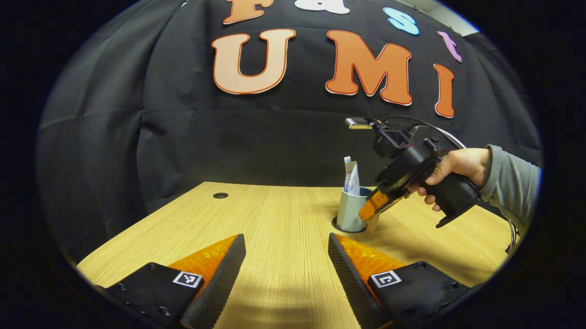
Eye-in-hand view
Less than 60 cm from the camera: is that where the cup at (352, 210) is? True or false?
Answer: true
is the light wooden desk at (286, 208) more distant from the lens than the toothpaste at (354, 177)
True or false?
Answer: true
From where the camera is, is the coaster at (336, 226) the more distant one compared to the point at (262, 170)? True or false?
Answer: false
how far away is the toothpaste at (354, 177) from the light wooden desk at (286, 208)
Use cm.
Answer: 23.9 cm
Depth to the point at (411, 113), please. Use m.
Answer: 0.549 m
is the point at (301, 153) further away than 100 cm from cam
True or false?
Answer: false
